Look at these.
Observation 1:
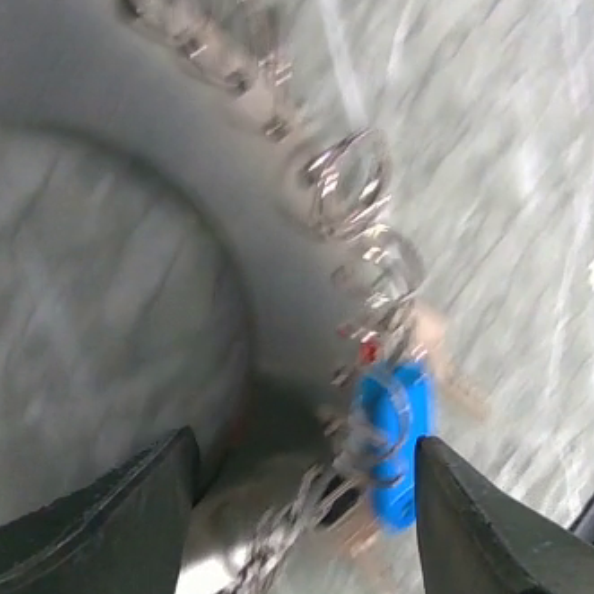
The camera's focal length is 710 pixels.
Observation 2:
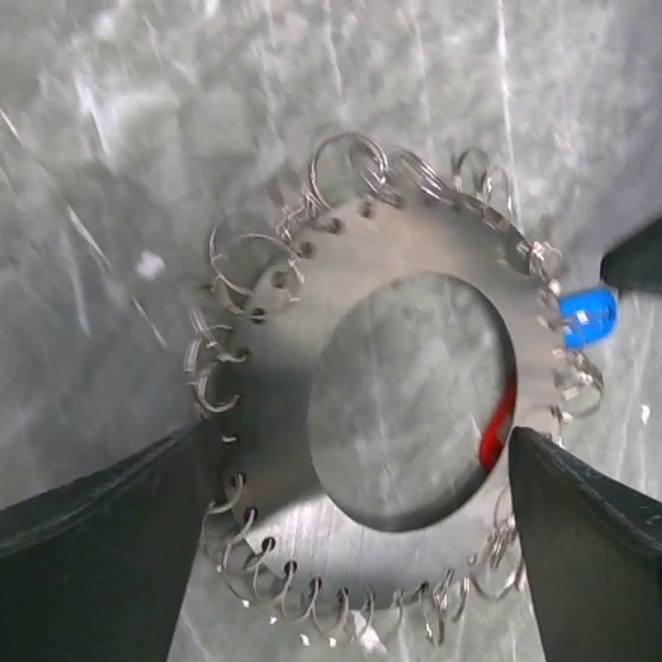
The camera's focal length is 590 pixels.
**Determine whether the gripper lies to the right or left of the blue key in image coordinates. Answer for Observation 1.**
left

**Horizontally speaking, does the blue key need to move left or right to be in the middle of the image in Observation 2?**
left

